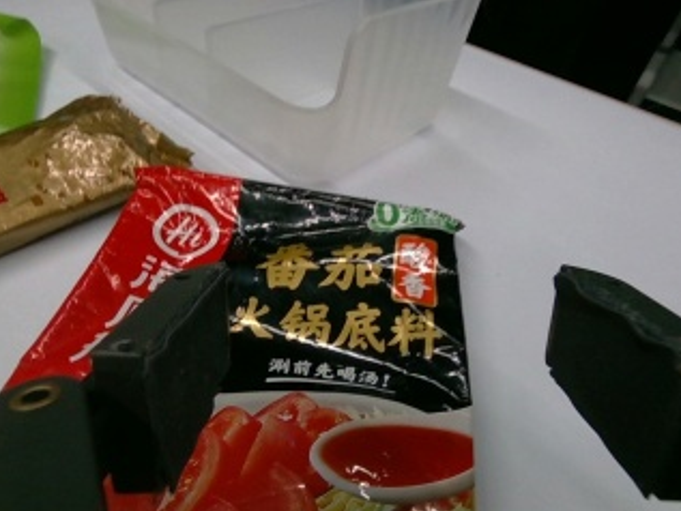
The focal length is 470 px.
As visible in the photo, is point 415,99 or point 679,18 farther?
point 679,18

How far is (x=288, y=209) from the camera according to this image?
0.203 m

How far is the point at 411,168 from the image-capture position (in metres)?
0.279

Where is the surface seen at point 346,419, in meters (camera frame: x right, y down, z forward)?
(0.002, 0.049, 0.138)

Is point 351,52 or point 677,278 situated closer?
point 351,52

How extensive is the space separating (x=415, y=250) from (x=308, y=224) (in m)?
0.047

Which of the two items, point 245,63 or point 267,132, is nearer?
point 267,132

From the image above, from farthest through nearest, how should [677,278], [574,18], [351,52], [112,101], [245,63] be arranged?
[574,18] → [245,63] → [112,101] → [677,278] → [351,52]

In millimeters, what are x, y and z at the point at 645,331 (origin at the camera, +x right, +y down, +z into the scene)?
(48, 12, 73)

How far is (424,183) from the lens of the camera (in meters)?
0.270

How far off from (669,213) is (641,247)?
0.045 metres

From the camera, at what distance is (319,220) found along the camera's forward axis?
0.200 m

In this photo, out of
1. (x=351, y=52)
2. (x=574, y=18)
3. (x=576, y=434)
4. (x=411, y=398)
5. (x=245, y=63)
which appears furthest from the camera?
(x=574, y=18)

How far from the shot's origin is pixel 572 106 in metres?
0.357

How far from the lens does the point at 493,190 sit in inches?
10.69

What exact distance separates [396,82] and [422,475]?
0.189 m

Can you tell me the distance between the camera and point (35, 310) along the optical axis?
0.188 metres

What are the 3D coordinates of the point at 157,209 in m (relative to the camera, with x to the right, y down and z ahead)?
(-0.077, -0.020, 0.197)

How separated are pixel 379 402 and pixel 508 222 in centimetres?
14.8

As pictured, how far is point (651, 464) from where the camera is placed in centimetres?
7.1

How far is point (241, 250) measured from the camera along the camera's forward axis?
0.630 ft

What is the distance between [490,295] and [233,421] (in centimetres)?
13.2
